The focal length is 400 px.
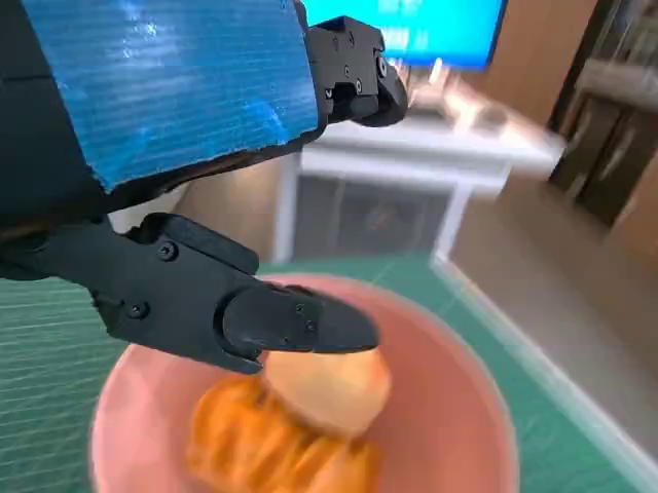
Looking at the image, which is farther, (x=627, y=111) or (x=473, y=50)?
(x=627, y=111)

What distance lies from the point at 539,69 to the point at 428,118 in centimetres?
249.2

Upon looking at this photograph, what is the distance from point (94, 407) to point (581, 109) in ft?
10.09

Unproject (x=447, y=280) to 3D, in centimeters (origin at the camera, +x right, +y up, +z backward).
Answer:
(14.3, -3.8, -48.1)

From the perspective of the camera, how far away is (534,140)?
1045 mm

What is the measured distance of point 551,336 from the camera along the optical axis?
5.222 ft

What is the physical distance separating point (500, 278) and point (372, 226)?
34.59 inches

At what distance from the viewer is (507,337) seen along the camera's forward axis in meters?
0.40

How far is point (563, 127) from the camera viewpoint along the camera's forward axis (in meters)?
2.69

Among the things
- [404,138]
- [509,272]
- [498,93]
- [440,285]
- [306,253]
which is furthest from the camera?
[498,93]

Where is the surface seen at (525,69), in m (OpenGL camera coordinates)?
(1.498, 1.361, -3.022)

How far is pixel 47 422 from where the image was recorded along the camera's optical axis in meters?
0.26

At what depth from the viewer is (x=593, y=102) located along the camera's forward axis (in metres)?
2.48

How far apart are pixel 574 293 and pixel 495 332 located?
1791 mm

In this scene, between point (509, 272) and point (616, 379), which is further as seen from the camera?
point (509, 272)

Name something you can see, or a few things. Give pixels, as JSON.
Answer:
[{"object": "roll", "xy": [331, 386]}, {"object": "orange bread", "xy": [246, 446]}, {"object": "bowl", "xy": [452, 411]}]

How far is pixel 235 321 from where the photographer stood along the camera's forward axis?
0.09 m

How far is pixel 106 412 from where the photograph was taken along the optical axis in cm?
17.1
